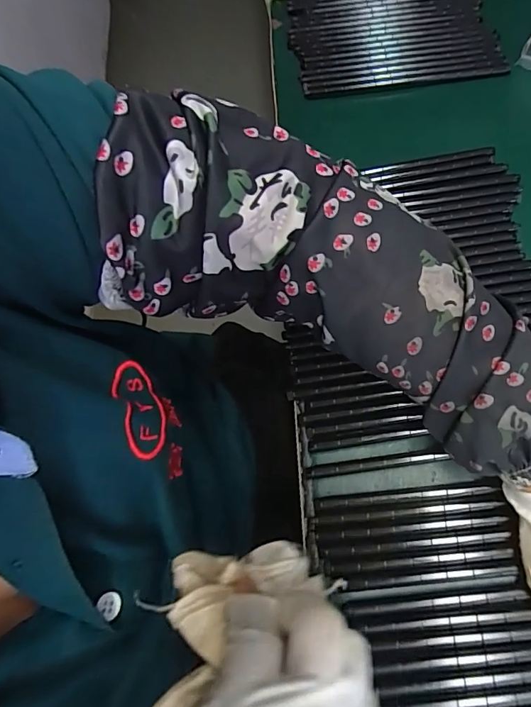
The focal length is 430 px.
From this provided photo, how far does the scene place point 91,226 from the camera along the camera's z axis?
0.552ft

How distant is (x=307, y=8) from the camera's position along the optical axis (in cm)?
37.9

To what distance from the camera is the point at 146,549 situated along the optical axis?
0.751 ft

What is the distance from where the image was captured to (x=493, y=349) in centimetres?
17.3

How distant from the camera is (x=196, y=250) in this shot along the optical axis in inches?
7.00

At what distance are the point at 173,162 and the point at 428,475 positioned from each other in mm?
206

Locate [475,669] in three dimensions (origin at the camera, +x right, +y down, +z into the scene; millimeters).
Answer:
(106, 152, 204)

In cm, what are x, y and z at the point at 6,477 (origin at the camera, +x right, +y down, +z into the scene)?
(-7.8, 3.8, 16.7)

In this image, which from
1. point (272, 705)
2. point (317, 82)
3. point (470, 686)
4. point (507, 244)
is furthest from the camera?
point (317, 82)

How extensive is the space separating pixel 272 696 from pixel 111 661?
8.6 centimetres

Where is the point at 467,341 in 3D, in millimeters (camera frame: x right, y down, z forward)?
(90, -6, 171)

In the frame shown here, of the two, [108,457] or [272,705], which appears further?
[108,457]

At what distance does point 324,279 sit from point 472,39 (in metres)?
0.330

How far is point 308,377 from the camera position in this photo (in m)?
0.270

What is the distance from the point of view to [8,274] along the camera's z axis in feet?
0.554

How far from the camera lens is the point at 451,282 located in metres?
0.175

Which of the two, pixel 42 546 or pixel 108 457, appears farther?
pixel 108 457

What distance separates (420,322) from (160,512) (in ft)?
0.513

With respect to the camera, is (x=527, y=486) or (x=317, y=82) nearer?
(x=527, y=486)

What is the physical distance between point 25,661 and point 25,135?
18.6 cm

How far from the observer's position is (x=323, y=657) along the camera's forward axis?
0.169 metres

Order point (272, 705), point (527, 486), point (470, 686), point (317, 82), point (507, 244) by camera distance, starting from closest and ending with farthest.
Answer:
point (272, 705) → point (527, 486) → point (470, 686) → point (507, 244) → point (317, 82)

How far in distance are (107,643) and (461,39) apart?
48.3 cm
